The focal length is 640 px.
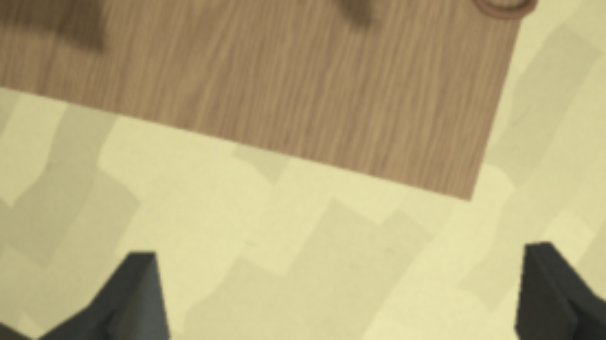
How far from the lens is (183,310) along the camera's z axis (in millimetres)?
290

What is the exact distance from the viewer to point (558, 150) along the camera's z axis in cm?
28.1

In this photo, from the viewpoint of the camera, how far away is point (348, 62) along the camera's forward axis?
27.3 cm

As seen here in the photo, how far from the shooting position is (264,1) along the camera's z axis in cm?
26.8

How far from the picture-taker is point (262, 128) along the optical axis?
0.908ft

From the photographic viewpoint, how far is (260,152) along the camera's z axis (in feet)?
0.916

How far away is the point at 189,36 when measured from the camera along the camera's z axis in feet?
0.885
